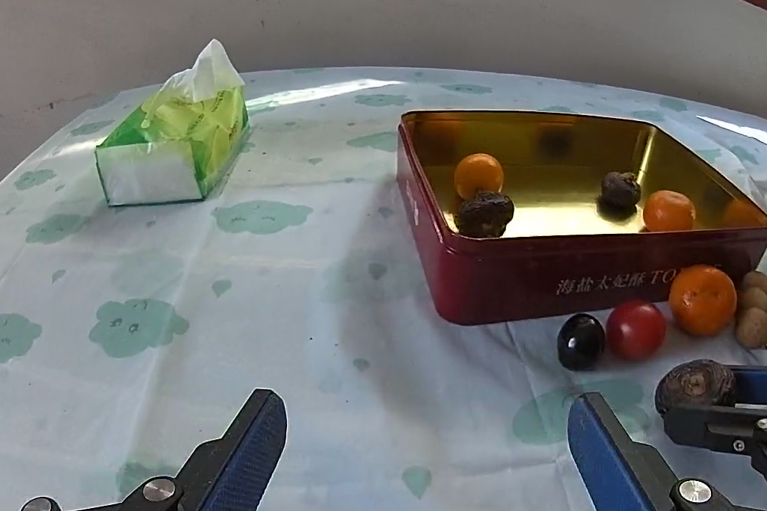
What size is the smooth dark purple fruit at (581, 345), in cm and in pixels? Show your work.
Actual size ≈ 2.6 cm
Endpoints: (581, 313), (581, 369)
Size in the image = 369 - 313 = 56 px
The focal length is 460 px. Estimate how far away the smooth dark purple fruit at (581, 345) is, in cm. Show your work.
Depth = focal length · actual size / size in the image = 460 · 2.6 / 56 = 21.4 cm
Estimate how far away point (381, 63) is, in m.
0.711
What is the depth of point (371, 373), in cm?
20.3
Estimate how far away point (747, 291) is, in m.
0.238
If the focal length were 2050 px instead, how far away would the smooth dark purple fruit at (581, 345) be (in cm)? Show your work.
Depth = focal length · actual size / size in the image = 2050 · 2.6 / 56 = 95.2 cm
